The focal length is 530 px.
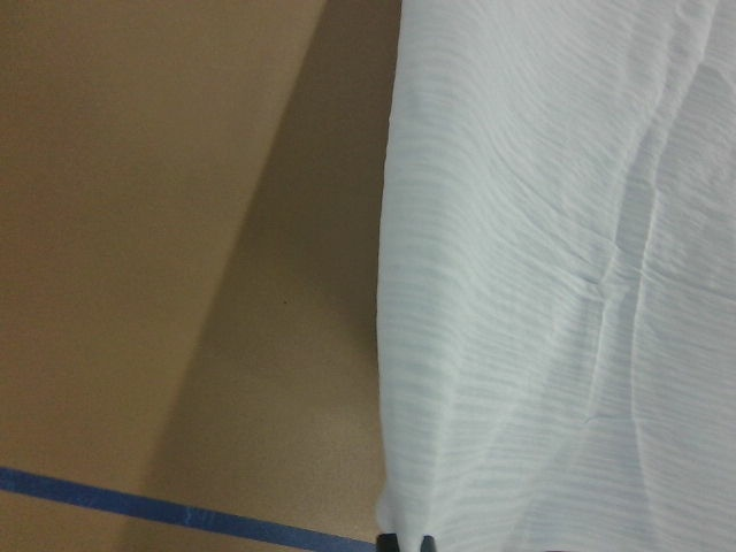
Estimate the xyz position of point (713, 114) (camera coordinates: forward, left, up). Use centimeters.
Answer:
(28.2, -18.3, 8.7)

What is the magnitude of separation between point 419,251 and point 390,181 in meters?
0.029

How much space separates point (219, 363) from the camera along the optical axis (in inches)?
8.99

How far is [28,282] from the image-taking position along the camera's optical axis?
0.209 m

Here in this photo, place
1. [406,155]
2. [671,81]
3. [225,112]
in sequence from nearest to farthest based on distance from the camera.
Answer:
1. [406,155]
2. [225,112]
3. [671,81]

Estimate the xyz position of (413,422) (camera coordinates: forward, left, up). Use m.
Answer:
(0.181, -0.015, -0.048)

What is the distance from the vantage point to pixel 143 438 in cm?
22.3

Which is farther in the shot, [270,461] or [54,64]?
[270,461]

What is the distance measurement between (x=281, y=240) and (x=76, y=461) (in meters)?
0.122

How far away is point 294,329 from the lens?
23.6 cm

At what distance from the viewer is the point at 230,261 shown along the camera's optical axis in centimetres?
22.7

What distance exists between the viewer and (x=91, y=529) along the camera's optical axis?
0.217 metres

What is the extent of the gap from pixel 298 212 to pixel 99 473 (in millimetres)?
135

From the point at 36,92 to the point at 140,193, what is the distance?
53mm

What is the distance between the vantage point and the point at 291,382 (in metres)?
0.237

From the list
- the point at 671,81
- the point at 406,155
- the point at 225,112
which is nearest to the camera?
the point at 406,155

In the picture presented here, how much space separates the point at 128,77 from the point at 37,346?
0.113m

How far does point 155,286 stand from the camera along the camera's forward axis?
22.0cm

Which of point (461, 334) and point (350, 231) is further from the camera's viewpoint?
point (350, 231)

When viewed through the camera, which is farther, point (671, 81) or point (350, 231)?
point (671, 81)

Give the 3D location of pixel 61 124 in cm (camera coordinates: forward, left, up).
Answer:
(20.9, 12.0, 6.0)

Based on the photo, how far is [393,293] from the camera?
7.73 inches

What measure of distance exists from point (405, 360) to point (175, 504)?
0.398 ft
